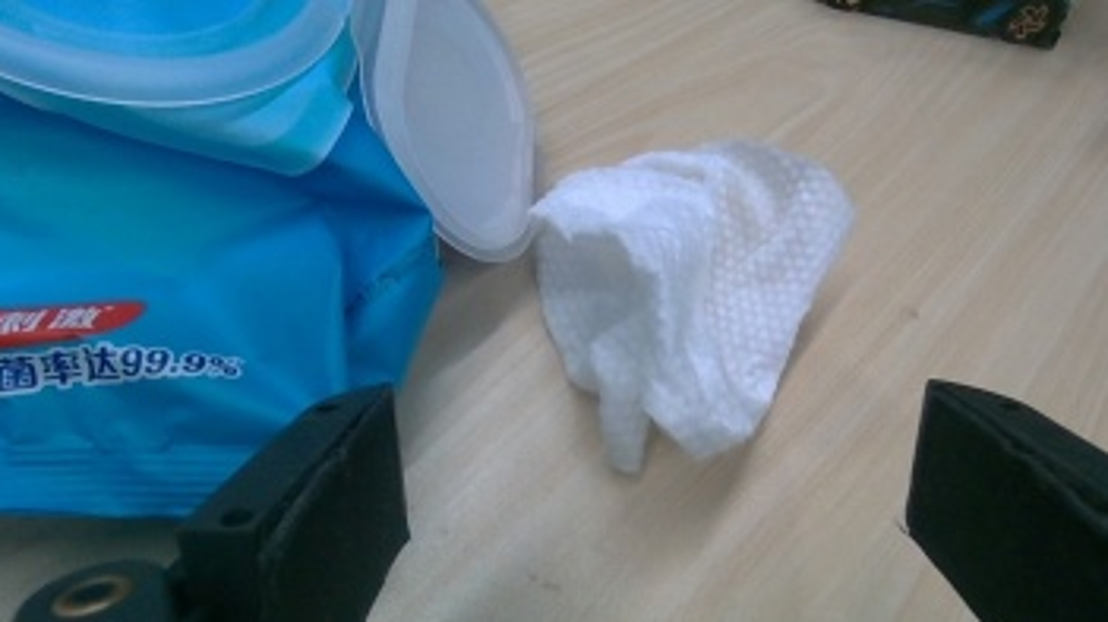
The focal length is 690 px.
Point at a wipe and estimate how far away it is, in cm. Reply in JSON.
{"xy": [686, 238], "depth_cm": 16.4}
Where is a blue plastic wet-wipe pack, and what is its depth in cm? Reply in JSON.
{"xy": [168, 292], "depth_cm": 13.1}
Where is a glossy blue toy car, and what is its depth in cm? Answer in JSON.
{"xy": [1021, 29], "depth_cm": 32.6}
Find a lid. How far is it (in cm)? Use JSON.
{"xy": [443, 86], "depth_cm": 17.5}
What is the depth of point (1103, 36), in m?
0.35
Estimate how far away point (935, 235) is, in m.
0.24
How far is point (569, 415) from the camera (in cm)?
18.1
